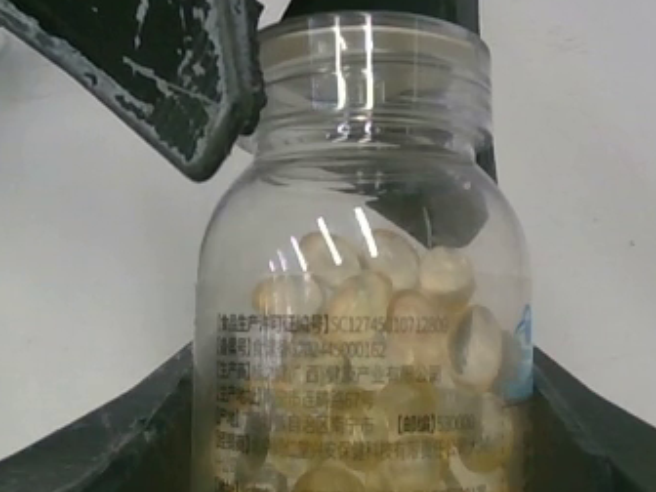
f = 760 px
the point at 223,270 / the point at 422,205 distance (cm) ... 2.8
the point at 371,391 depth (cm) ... 9.2
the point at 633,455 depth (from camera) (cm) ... 8.3
